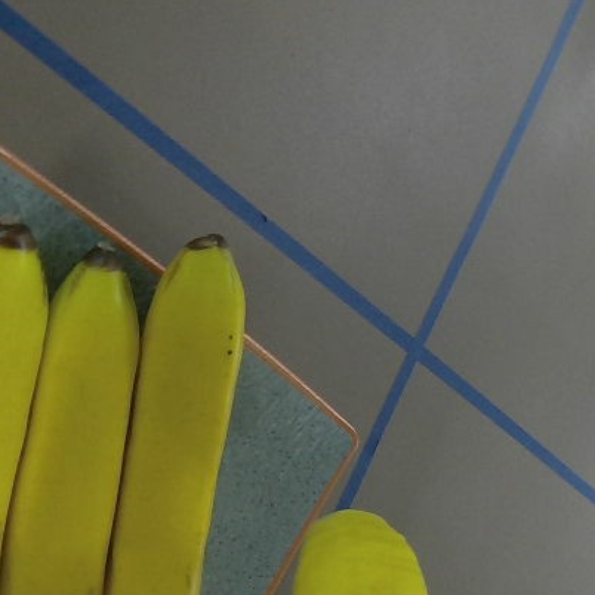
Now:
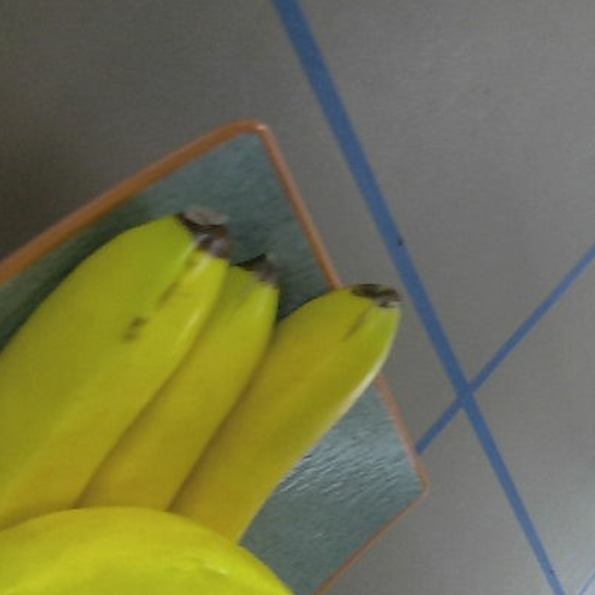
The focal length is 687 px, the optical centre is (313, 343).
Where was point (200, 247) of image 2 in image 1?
moved
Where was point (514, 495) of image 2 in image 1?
[526, 439]
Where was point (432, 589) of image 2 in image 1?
[471, 559]
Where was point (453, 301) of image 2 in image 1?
[355, 258]
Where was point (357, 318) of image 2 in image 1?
moved
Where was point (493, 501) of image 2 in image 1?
[502, 450]
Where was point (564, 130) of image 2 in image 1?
[407, 64]
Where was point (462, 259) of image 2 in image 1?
[346, 216]
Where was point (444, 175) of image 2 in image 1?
[287, 141]
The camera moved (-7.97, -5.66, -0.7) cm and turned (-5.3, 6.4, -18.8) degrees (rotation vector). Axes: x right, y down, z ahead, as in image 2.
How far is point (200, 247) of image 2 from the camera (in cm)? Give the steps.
Same point in image 1: it moved, so can't triangulate
Depth ~ 18.0 cm
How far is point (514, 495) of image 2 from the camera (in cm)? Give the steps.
Same point in image 1: (526, 439)
Lens distortion: small
Corrected for the turn = (526, 439) rotated by (5.3, -6.4, 18.8) degrees = (413, 423)
Parallax in x = 413 - 514 = -101 px
Pixels from centre = 413 - 313 = 100 px
Depth = (focal length * move right - pixels from centre * move ahead) / parallax = (687 * (-7.97) - 100 * (-0.7)) / (-101) = (-5475.39 - (-70)) / (-101) = -5405.39 / (-101) = 53.5 cm
